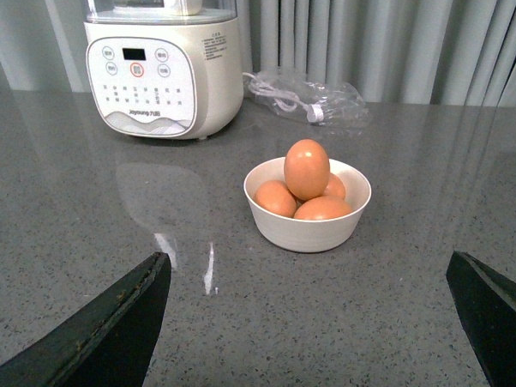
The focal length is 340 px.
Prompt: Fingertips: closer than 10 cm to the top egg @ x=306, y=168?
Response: No.

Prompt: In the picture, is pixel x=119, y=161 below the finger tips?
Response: No.

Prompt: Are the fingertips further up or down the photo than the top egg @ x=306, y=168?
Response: Down.

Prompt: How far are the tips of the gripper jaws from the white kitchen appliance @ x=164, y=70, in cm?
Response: approx 40 cm

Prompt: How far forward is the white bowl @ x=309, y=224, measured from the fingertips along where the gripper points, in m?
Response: Approximately 0.15 m.

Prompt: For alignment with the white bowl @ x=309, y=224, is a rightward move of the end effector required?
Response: Yes.

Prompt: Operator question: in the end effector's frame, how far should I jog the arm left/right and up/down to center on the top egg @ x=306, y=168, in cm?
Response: Right 2 cm, then down 7 cm.

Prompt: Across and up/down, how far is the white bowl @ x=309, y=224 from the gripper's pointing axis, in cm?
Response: Right 2 cm, then down 10 cm.

